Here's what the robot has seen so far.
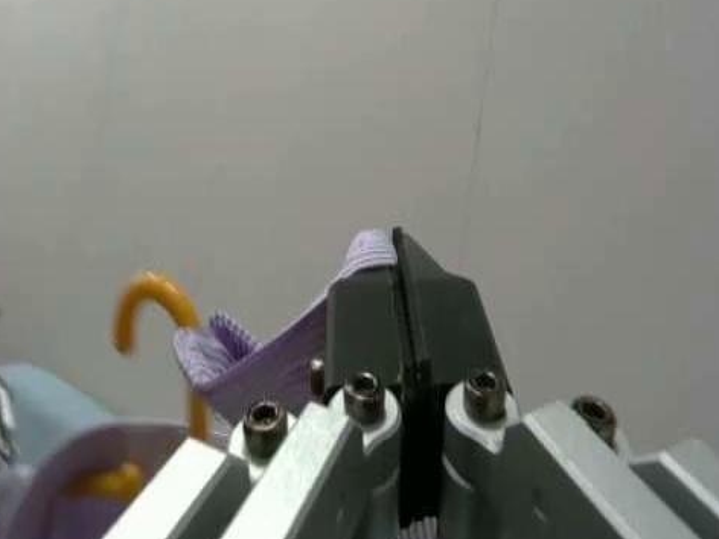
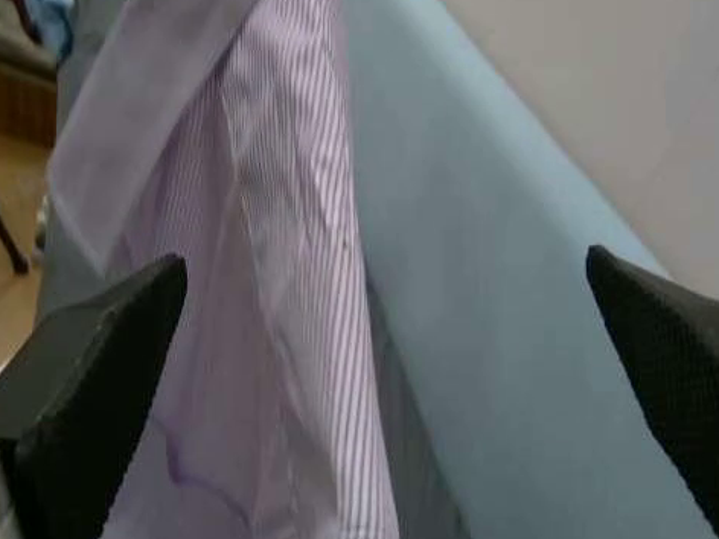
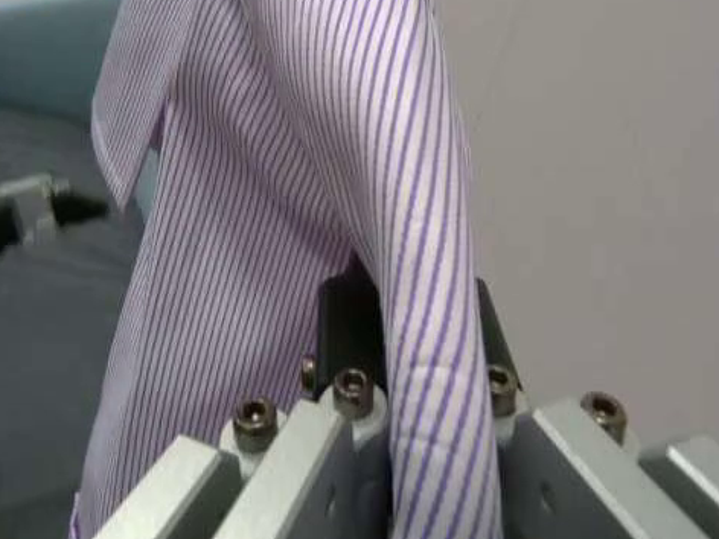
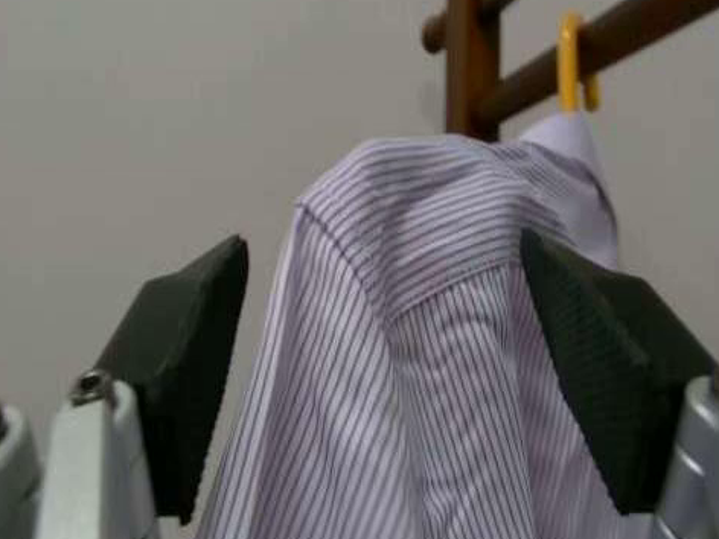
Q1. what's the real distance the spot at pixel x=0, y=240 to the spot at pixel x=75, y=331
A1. It's about 84mm.

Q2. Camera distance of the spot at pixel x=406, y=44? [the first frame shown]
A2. I'd say 741mm.

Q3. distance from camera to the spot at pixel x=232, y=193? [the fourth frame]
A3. Roughly 449mm.

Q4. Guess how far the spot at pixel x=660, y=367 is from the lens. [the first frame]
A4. Roughly 512mm.

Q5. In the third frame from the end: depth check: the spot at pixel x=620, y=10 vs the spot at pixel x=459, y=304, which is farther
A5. That would be the spot at pixel x=459, y=304.

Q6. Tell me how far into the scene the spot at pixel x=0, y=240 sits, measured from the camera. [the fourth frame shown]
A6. Its depth is about 407mm.

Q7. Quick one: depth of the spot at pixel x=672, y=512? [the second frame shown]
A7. Looks like 523mm.

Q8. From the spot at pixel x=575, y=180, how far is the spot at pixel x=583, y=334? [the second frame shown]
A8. Best guess: 165mm.

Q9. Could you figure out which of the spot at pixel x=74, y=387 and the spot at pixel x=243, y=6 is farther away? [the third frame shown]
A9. The spot at pixel x=74, y=387 lies farther out.

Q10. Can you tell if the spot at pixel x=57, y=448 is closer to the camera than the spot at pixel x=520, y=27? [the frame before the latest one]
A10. nope

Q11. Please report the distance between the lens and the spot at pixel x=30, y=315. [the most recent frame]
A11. 412mm.

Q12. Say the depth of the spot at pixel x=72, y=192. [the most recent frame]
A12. Somewhere near 419mm.

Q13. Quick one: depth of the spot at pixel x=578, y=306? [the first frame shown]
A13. About 564mm from the camera.

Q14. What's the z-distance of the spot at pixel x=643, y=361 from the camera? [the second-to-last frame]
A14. It's about 542mm away.

